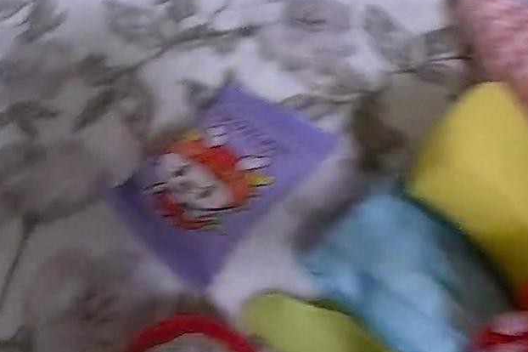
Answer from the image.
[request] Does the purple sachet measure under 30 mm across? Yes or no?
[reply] No
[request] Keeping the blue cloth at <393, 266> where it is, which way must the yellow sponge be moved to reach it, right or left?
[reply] Left
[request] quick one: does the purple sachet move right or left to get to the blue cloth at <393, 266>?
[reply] Right
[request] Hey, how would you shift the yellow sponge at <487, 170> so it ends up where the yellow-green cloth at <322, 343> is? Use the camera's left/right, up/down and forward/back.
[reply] Left by 59 mm / down by 66 mm / forward by 21 mm
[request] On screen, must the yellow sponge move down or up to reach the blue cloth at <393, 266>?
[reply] Down
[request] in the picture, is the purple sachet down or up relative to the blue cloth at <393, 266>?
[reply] Up
